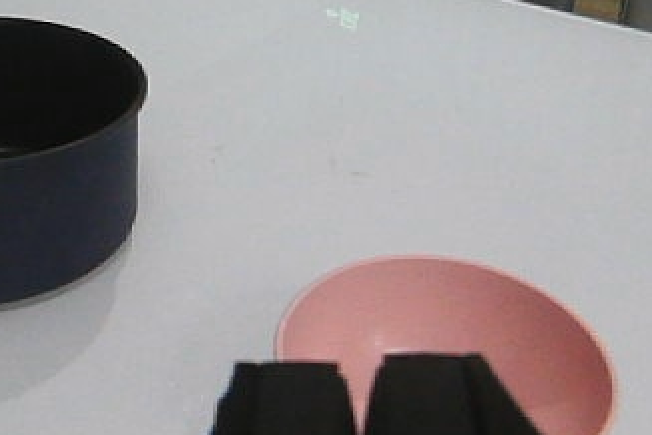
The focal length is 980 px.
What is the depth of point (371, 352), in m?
0.44
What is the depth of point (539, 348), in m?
0.44
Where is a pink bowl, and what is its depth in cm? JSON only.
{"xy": [385, 306], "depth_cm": 44.3}
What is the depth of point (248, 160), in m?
0.62
